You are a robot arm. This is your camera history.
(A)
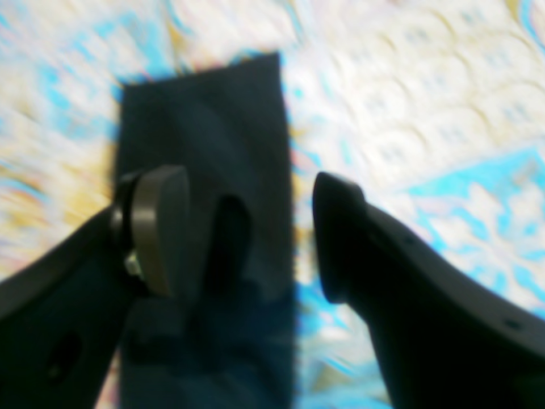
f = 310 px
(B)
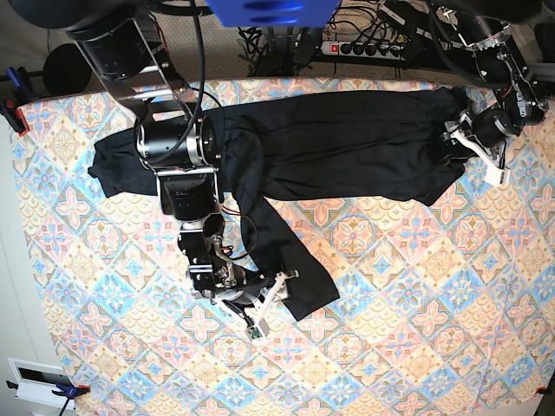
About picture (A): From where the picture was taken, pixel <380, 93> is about 172 millimeters away.
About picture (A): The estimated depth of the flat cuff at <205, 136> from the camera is 183 millimeters.
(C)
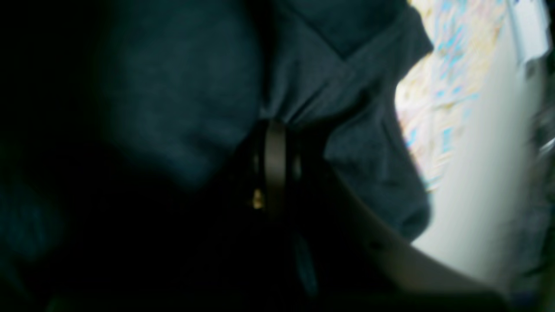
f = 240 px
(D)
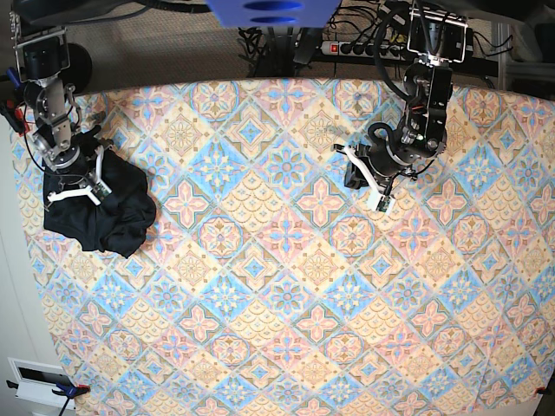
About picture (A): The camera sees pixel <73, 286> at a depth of 63 millimeters.
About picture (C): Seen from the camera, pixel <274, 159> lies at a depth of 93 millimeters.
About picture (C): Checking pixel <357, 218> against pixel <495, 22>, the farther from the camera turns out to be pixel <495, 22>.
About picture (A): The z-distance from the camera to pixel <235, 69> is 187 millimeters.
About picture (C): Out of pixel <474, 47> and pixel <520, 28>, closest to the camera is pixel <474, 47>.
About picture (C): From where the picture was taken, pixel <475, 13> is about 166 millimeters away.
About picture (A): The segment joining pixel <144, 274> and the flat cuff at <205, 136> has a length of 117 millimeters.
